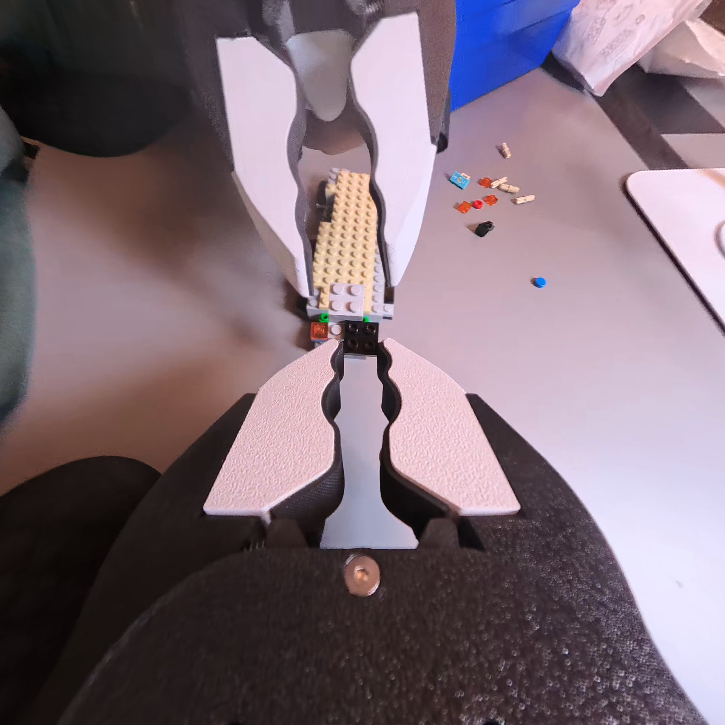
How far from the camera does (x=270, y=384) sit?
0.10 m

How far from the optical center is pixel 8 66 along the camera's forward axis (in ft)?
0.82

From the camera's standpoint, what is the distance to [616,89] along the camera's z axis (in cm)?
36.5

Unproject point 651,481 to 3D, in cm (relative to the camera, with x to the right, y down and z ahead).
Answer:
(16.8, 6.9, 17.7)

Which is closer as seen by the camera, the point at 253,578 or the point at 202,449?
the point at 253,578

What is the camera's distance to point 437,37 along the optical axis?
0.11 metres

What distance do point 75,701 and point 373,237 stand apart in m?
0.23

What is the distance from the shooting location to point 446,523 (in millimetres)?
60

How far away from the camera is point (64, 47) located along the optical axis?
0.24 meters

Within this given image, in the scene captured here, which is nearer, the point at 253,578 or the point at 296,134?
the point at 253,578

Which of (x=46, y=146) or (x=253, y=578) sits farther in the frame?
(x=46, y=146)

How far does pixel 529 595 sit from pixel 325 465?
4.4cm

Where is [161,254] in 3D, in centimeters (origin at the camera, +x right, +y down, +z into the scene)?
(-14.5, -7.8, 22.0)

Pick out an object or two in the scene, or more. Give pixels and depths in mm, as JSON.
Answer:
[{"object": "blue bin", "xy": [510, 47], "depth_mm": 302}, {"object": "white board", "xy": [675, 235], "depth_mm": 260}, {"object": "blue round stud", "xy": [539, 282], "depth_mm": 229}]

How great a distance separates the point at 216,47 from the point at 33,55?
0.932 feet

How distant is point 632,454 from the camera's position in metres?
0.18

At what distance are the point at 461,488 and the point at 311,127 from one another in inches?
7.20

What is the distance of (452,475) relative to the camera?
70 millimetres
